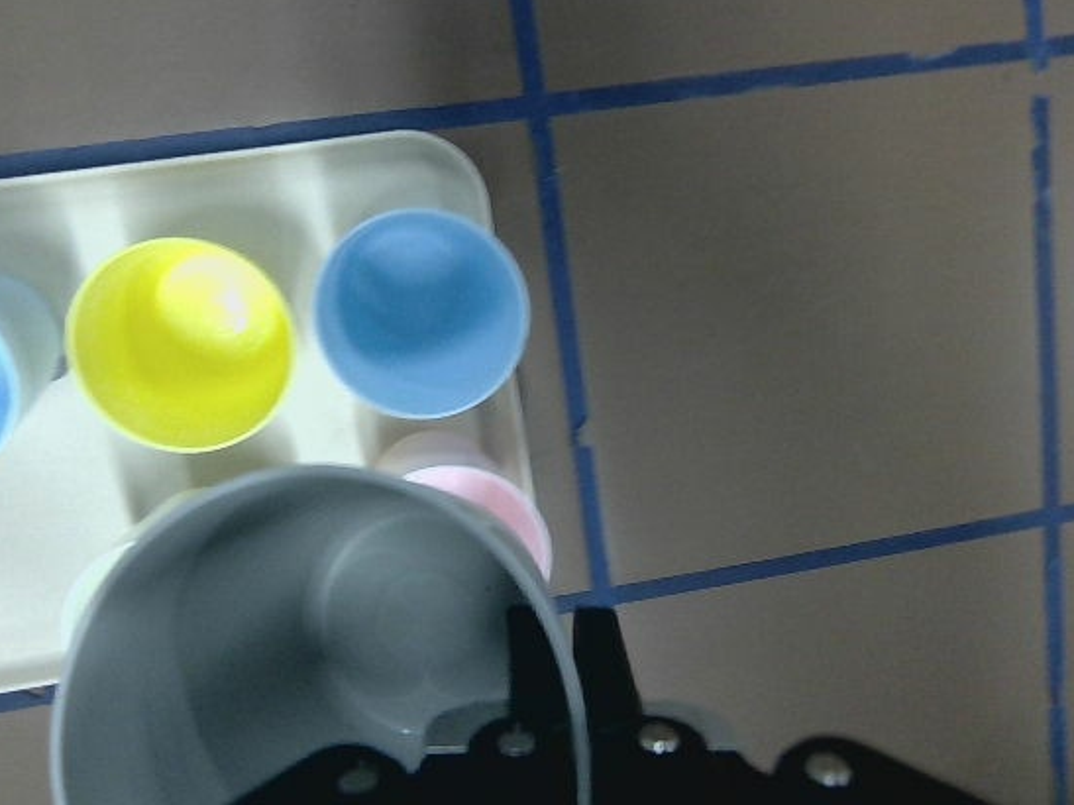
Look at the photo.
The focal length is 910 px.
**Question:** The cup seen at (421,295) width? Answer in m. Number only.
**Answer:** 0.080

